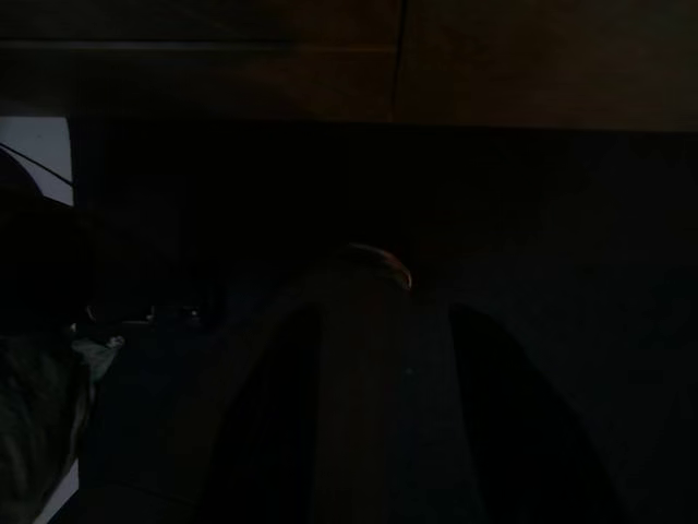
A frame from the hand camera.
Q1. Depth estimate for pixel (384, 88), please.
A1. 412 millimetres

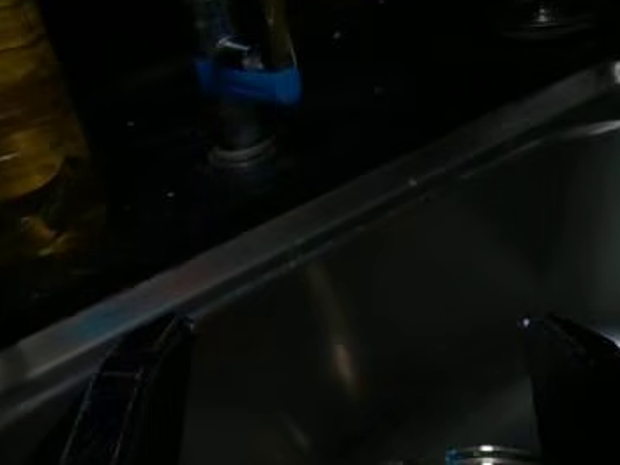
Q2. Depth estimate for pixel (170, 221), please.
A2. 377 millimetres

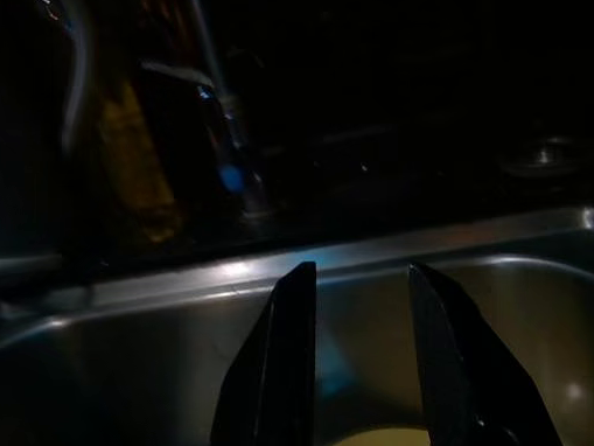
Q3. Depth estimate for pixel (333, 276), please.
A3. 361 millimetres

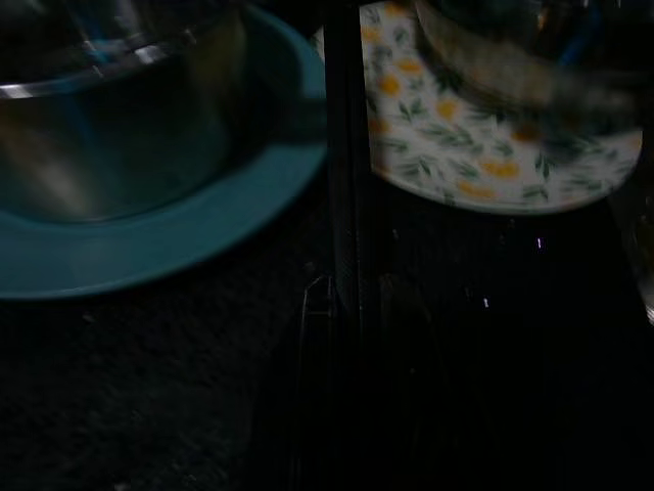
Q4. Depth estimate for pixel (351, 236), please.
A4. 110 millimetres

